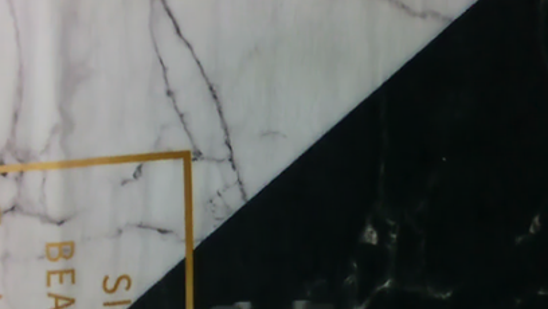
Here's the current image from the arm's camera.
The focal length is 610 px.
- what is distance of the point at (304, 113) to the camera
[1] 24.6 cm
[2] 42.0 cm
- 2
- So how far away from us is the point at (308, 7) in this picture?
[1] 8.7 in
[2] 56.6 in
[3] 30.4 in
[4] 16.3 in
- 4
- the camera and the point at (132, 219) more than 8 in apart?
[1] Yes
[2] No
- 1
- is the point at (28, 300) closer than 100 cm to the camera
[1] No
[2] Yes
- 2
